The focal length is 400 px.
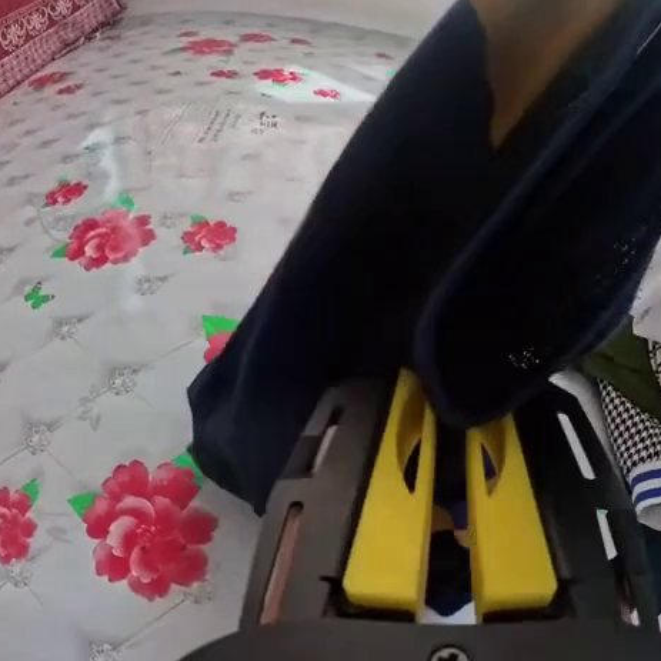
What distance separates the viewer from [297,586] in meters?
0.063

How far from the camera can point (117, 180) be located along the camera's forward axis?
697 mm

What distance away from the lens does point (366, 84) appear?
1142 millimetres

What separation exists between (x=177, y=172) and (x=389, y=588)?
80.6 cm

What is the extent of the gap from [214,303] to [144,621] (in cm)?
37.3

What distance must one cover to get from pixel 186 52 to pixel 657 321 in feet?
5.100

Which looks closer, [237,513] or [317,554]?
[317,554]

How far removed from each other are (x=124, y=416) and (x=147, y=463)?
63 mm

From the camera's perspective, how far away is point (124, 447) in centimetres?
40.2

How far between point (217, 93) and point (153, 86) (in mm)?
209

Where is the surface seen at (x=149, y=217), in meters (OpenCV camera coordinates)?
(-0.305, -0.180, 0.634)

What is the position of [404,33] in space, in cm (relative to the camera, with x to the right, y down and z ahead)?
(23.5, -133.7, 152.2)

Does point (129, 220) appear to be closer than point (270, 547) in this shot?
No

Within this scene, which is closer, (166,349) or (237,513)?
(237,513)

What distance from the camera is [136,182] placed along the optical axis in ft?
2.286

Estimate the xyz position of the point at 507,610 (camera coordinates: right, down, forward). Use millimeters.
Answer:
(27, 48, 53)

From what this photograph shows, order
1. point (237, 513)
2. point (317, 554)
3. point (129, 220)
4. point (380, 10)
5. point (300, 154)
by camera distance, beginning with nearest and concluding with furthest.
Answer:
1. point (317, 554)
2. point (237, 513)
3. point (129, 220)
4. point (300, 154)
5. point (380, 10)

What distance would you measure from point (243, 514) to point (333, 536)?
33.4 centimetres

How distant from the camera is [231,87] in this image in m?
1.013

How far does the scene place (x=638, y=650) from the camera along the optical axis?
3.3cm

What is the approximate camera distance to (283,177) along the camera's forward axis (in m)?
0.740

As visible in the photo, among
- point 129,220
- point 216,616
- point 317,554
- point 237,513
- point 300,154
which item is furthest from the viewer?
point 300,154

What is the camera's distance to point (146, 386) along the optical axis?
44.9 centimetres
